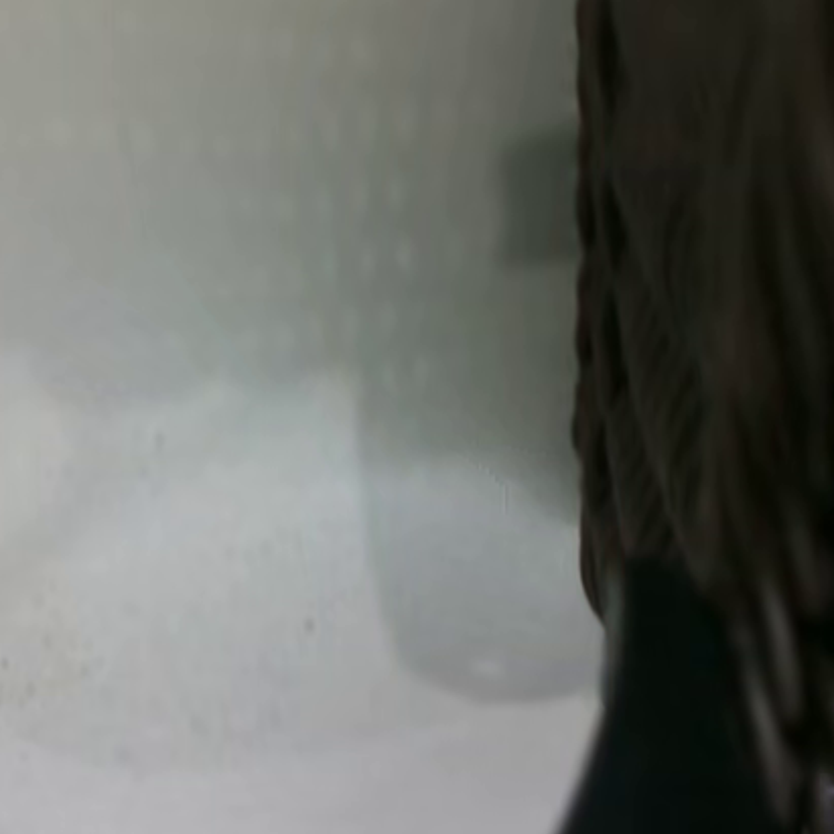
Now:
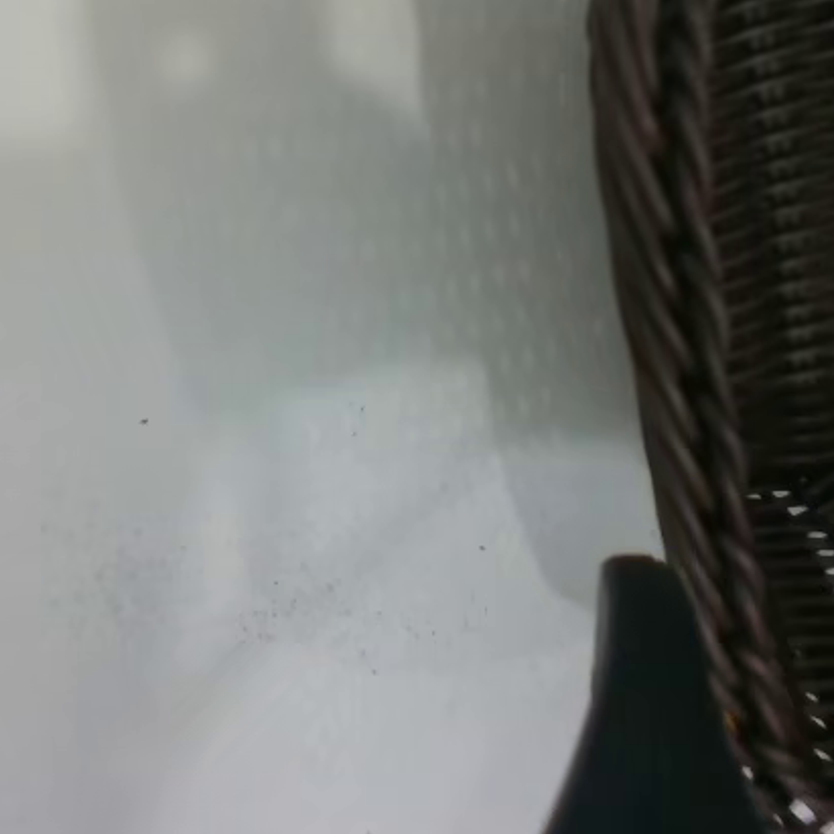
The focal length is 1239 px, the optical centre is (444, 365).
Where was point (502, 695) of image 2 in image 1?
[308, 798]
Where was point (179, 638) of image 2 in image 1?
out of view
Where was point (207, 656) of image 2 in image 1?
out of view
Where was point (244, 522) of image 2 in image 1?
out of view
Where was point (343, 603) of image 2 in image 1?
[103, 689]
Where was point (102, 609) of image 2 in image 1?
out of view
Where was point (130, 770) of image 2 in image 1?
out of view
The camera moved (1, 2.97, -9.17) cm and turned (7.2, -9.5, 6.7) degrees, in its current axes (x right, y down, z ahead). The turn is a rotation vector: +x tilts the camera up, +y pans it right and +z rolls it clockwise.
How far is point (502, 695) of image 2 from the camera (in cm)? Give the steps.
Same point in image 1: (308, 798)
Lens distortion: small
Without the rotation = (308, 798) rotated by (-7.2, 9.5, -6.7) degrees = (576, 983)
Disparity in y = 983 − 695 = 288 px
Pixels from centre = 983 − 365 = 618 px
Depth = (focal length × move down − pixels from centre × move ahead) ÷ disparity = (1239 × 2.97 − 618 × (-9.17)) ÷ 288 = (3679.83 − (-5667.06)) ÷ 288 = 9346.89 ÷ 288 = 32.5 cm
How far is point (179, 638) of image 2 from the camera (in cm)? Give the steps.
Same point in image 1: out of view, so can't triangulate
Estimated depth ≈ 30.2 cm
